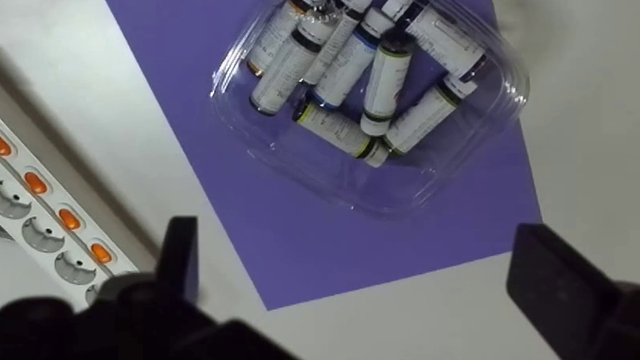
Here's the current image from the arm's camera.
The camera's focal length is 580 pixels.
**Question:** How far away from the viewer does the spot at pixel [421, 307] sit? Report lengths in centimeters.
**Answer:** roughly 57.5 centimeters

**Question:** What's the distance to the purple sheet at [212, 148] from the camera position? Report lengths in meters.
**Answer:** roughly 0.488 meters

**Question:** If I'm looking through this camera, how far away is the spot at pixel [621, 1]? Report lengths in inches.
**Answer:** roughly 17.0 inches

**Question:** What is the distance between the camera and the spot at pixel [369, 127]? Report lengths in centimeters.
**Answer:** roughly 45.1 centimeters

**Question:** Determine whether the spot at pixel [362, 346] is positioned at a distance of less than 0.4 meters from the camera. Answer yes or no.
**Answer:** no

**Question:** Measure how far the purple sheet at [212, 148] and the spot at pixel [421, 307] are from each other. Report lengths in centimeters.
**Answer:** roughly 25.3 centimeters

